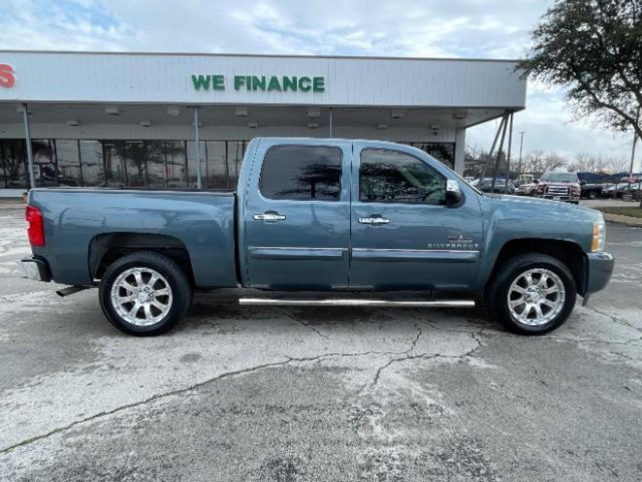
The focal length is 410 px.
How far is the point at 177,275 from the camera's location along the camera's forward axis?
13.4ft

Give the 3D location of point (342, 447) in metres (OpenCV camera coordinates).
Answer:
(0.13, 1.27, 2.52)

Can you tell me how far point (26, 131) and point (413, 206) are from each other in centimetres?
1688

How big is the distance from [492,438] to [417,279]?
1789mm

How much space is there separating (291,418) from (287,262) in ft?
5.35

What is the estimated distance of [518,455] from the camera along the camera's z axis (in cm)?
248

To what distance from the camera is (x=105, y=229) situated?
400 cm

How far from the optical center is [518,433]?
2697mm

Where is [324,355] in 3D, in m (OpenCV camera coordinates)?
(0.03, 1.06, 3.78)

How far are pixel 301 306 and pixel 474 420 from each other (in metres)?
2.70

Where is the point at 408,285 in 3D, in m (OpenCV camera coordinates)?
(0.91, 0.46, 4.25)

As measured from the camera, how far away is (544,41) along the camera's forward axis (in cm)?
1634

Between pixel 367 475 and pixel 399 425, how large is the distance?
0.53m

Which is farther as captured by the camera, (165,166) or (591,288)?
(165,166)

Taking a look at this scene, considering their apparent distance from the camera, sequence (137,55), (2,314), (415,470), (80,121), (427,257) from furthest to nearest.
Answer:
(80,121), (137,55), (2,314), (427,257), (415,470)

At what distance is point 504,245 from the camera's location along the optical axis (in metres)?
4.24

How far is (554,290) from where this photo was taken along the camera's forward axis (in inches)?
167

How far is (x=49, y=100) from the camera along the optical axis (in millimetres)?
14984

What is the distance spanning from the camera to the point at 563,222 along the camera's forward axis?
413 centimetres

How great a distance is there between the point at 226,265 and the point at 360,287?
54.1 inches

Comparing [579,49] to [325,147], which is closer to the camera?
[325,147]

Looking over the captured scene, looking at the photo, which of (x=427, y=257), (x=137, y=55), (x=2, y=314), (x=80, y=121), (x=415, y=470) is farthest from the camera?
(x=80, y=121)
